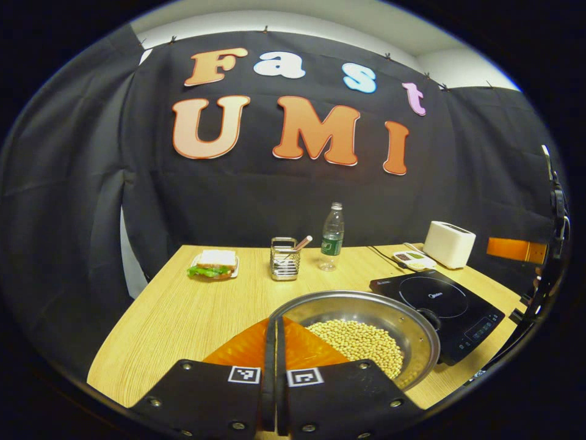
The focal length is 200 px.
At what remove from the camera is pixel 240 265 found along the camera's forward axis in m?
0.555

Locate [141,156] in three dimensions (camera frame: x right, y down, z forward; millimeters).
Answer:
(-628, -311, 596)

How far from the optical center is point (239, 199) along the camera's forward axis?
75.4 centimetres

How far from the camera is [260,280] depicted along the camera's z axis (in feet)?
1.601

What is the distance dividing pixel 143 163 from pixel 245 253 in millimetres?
611

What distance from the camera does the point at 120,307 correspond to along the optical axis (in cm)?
50.0

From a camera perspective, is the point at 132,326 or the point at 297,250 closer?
the point at 132,326

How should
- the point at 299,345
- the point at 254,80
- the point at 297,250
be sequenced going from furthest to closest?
the point at 254,80
the point at 297,250
the point at 299,345

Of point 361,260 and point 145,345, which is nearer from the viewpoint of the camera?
point 145,345

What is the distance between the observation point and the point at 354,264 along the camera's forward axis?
2.076 feet

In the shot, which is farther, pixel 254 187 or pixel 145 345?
pixel 254 187

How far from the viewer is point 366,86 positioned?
0.666m

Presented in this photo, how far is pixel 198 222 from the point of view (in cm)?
74.3

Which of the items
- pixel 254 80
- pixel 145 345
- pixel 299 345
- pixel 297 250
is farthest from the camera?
pixel 254 80

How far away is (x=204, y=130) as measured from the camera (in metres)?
0.646

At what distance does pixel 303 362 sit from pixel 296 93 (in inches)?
35.36

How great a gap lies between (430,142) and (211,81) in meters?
1.125

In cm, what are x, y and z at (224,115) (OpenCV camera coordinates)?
(-26.1, -47.6, 64.4)

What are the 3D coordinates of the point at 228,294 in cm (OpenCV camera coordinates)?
(-14.7, 19.6, 40.5)

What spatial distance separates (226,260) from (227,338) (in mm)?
256

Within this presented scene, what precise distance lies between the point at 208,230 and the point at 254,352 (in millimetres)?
748

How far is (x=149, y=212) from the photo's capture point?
2.158ft

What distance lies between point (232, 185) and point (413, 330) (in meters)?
0.757
